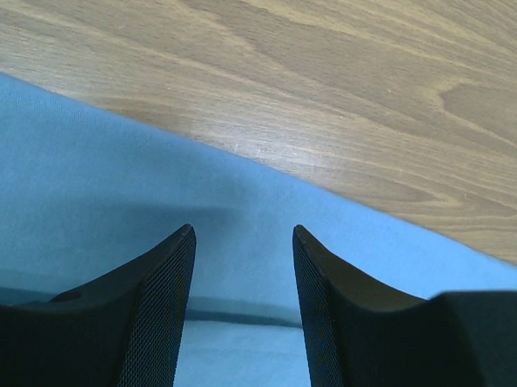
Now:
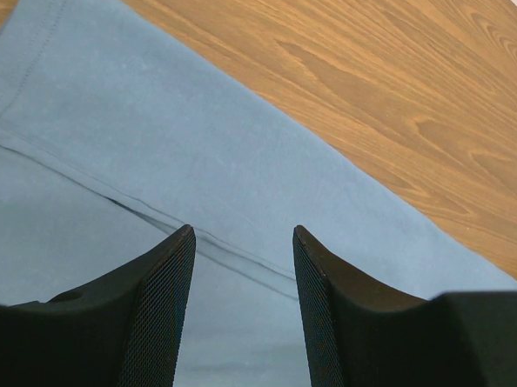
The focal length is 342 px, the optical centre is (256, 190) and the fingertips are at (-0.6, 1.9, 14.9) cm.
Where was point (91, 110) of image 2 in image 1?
out of view
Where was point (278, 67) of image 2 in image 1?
[169, 39]
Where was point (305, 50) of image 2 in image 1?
out of view
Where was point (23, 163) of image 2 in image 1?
out of view
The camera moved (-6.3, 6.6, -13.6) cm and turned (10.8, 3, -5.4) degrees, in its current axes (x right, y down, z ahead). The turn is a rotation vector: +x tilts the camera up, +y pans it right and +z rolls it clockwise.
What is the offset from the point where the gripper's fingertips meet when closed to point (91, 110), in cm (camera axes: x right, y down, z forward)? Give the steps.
In image 1: out of view, so can't triangulate
Estimated depth ≈ 23.5 cm
Right of the camera = (x - centre x) × depth / focal length = (91 - 256) × 23.5 / 342 = -11.3 cm
Down from the camera = (y - centre y) × depth / focal length = (110 - 190) × 23.5 / 342 = -5.5 cm
From the fingertips = (right, down, depth) - fingertips = (-11.3, -5.5, 23.5) - (-0.6, 1.9, 14.9) = (-10.7, -7.4, 8.6) cm
Between the fingers? no
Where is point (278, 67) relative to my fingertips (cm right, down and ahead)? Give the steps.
In image 1: (169, 39)
Lens distortion: small
Corrected for the turn = (169, 39) rotated by (-10.8, -3, 5.4) degrees = (167, 102)
Disparity in x = 167 - 278 = -111 px
Pixels from centre = 167 - 256 = -89 px
Depth = (focal length × move right - pixels from centre × move ahead) / disparity = (342 × (-6.3) - (-89) × (-13.6)) / (-111) = (-2154.6 - 1210.4) / (-111) = -3365 / (-111) = 30.3 cm
Right of the camera = (x - centre x) × depth / focal length = (278 - 256) × 30.3 / 342 = 1.9 cm
Down from the camera = (y - centre y) × depth / focal length = (67 - 190) × 30.3 / 342 = -10.9 cm
From the fingertips = (right, down, depth) - fingertips = (1.9, -10.9, 30.3) - (-0.6, 1.9, 14.9) = (2.5, -12.8, 15.4) cm
Between the fingers? no
